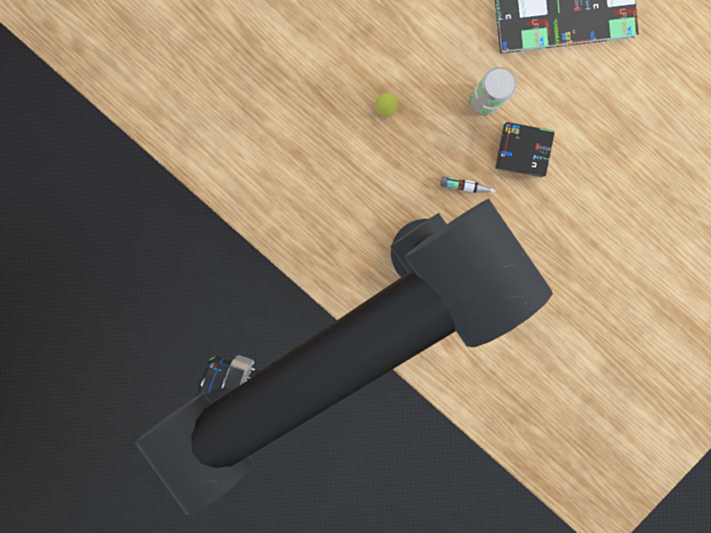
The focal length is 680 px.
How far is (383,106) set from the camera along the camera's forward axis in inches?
45.17

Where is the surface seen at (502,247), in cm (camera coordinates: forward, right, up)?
(56.7, 12.3, 1.6)

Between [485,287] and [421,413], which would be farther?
[421,413]

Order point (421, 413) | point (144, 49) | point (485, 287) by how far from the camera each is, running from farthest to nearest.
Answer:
point (421, 413)
point (144, 49)
point (485, 287)

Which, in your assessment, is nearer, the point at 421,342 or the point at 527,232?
the point at 421,342

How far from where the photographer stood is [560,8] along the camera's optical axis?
3.778 feet

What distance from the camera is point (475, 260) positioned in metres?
0.561

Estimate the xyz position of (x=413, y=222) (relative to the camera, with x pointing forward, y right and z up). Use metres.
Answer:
(1.161, 0.100, 0.075)

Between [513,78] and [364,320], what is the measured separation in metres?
0.591

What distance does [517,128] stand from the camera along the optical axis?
3.786ft

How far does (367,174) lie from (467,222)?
647mm

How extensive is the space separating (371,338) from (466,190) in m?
0.619

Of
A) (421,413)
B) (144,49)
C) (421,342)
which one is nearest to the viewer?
(421,342)

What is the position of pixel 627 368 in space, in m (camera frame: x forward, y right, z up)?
(1.199, 0.481, -0.180)

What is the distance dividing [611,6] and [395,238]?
0.537 m

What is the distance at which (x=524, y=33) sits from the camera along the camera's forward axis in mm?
1155

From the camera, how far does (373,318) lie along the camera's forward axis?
24.35 inches

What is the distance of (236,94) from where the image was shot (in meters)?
1.189

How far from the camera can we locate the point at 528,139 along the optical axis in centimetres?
115.5

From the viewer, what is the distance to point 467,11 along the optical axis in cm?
117.4

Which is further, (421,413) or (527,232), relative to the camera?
(421,413)

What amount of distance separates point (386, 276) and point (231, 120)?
0.388m

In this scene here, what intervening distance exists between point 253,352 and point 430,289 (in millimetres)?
1344
